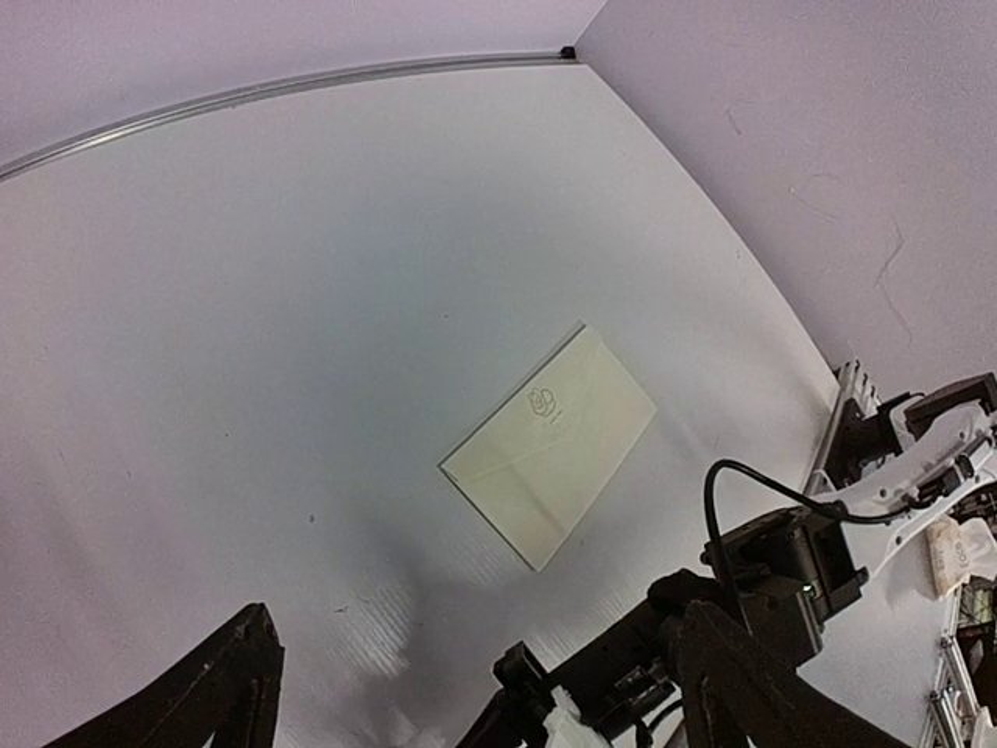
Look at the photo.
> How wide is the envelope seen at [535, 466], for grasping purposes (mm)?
111 mm
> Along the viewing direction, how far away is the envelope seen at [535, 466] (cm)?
41.7 cm
